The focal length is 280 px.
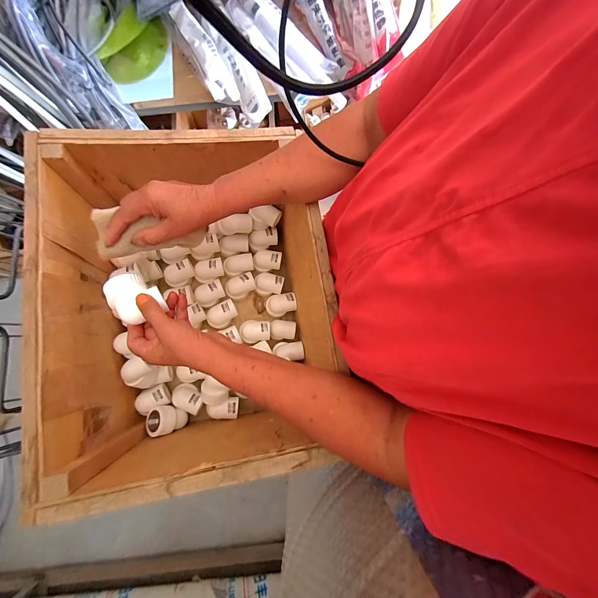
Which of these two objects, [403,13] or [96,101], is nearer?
[96,101]

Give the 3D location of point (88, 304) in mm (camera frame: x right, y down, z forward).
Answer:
(-286, 8, 375)

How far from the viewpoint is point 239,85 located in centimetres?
88.9

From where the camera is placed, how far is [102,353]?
0.39 meters

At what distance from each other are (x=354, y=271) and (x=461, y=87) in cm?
14.7

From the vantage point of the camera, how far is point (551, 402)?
12.7 centimetres

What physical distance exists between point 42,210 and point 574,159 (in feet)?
1.47

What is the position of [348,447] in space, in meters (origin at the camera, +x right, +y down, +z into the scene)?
(0.047, 0.141, 0.262)

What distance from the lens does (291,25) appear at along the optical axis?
3.021 ft

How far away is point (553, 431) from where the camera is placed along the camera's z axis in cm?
12.6

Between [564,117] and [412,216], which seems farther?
[412,216]

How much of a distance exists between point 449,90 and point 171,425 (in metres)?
0.53

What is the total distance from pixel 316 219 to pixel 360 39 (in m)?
0.89

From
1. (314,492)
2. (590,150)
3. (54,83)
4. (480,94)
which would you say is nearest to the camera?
(590,150)

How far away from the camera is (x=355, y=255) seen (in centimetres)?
26.6

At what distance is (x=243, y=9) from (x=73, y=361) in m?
1.18

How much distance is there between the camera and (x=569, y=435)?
0.394 feet

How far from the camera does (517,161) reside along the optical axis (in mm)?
140

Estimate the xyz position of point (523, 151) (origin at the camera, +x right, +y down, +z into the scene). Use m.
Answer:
(0.113, -0.074, 0.138)

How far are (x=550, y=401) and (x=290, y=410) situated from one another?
207 mm

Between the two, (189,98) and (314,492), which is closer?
(314,492)

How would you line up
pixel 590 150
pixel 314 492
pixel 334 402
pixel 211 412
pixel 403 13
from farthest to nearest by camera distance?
pixel 403 13
pixel 211 412
pixel 314 492
pixel 334 402
pixel 590 150

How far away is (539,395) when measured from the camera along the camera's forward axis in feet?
0.43
